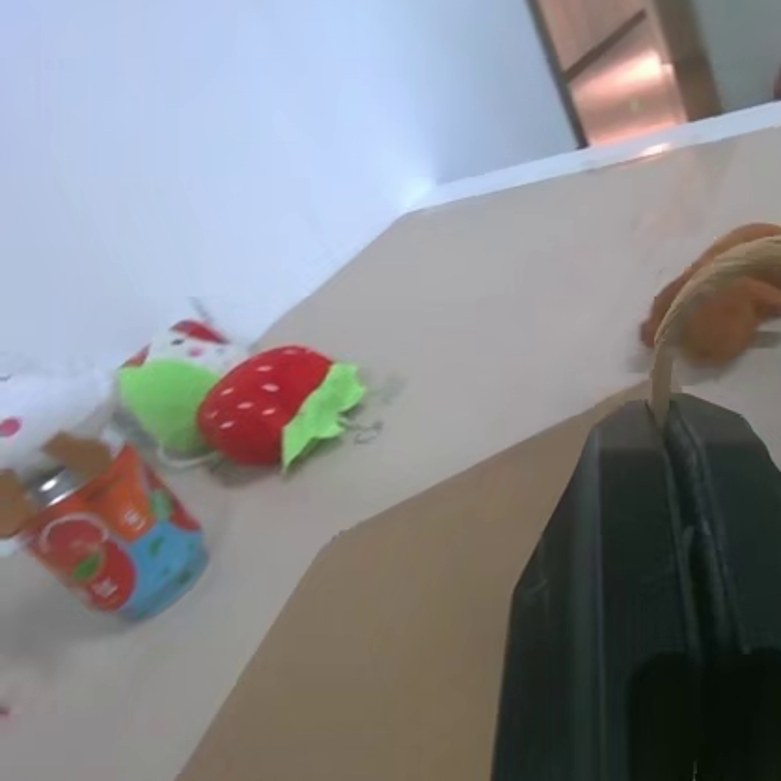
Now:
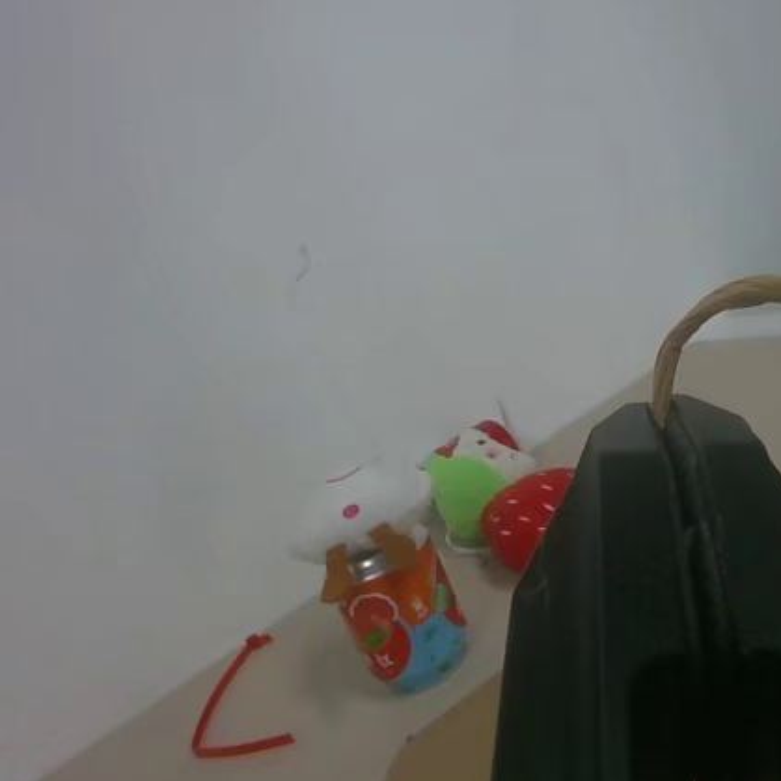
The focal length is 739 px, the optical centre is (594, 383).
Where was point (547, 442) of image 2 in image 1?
[264, 335]
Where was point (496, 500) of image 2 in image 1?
[209, 397]
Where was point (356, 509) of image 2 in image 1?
[17, 424]
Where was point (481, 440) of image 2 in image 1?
[178, 340]
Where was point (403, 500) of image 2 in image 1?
[80, 403]
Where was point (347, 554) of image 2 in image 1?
[20, 480]
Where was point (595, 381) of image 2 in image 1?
[305, 268]
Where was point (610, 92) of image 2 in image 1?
out of view
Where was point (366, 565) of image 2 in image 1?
[48, 487]
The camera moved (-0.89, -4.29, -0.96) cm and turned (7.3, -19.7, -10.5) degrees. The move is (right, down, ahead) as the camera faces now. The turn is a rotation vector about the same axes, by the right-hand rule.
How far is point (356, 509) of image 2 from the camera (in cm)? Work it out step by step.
In image 1: (17, 424)
Lens distortion: too large to triangulate
Depth by eye ≈ 42.1 cm
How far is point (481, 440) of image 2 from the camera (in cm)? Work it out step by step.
In image 1: (178, 340)
Lens distortion: small
Without the rotation = (178, 340) rotated by (-7.3, 19.7, 10.5) degrees = (473, 390)
Parallax in y = 390 − 440 = -50 px
Pixels from centre = 390 − 383 = 7 px
Depth = (focal length × move down − pixels from centre × move ahead) ÷ parallax = (739 × (-4.29) − 7 × (-0.96)) ÷ (-50) = (-3170.31 − (-6.72)) ÷ (-50) = -3163.59 ÷ (-50) = 63.3 cm
